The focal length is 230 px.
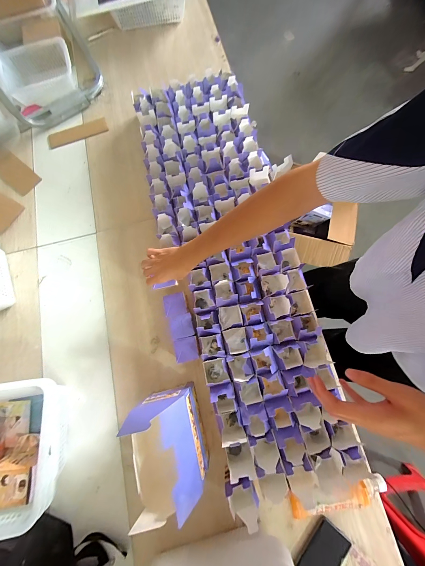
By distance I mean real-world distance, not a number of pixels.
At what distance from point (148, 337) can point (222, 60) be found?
109.3cm

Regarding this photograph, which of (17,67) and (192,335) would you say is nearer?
(192,335)

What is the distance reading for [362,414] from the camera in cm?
29.7

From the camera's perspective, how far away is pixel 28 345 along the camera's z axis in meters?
0.67

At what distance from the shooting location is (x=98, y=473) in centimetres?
63.2

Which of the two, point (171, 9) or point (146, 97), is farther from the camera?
point (171, 9)

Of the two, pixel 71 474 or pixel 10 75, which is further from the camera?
pixel 10 75

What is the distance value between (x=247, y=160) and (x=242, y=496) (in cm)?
89.3

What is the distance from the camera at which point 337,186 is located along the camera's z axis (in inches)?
10.51

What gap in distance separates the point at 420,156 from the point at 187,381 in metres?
0.64

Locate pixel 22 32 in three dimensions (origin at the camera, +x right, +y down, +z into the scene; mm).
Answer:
(-801, -1055, 868)

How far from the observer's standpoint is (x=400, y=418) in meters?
0.27

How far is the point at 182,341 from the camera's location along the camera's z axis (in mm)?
608

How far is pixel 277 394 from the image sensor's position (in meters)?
0.57

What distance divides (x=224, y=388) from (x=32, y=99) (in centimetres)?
123.3

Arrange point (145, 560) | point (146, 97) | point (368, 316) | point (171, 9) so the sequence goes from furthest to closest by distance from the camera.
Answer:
point (171, 9) → point (146, 97) → point (145, 560) → point (368, 316)

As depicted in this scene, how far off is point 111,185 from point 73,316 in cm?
45.1

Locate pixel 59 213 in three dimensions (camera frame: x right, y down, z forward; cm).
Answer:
(-53.3, -24.2, 76.5)

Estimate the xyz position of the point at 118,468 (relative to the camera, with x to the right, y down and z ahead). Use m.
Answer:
(-0.251, 0.486, 0.637)

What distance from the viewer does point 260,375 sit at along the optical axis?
582mm

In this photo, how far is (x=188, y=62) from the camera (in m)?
0.92

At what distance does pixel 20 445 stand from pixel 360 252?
1.43 m

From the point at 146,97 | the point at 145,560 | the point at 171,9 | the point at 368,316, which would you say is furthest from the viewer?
the point at 171,9
